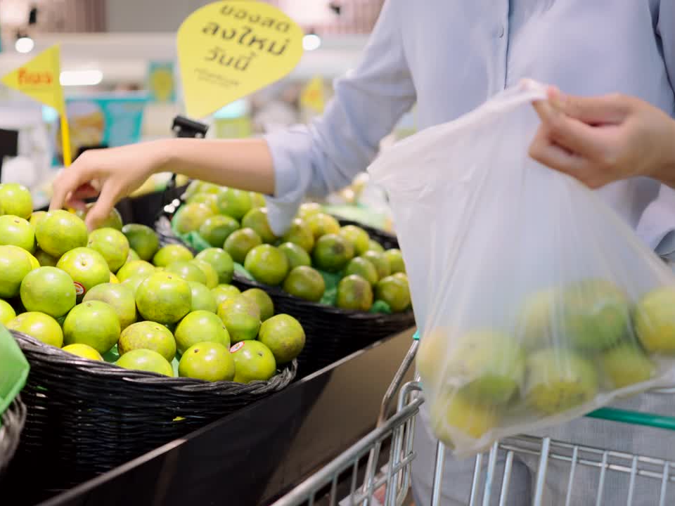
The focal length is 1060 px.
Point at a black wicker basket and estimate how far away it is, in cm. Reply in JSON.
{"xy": [94, 396], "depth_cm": 114.3}
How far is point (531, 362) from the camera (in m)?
0.933
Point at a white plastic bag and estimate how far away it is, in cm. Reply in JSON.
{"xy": [525, 284], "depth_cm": 93.8}
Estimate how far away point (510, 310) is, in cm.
94.1
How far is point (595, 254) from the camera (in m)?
0.932
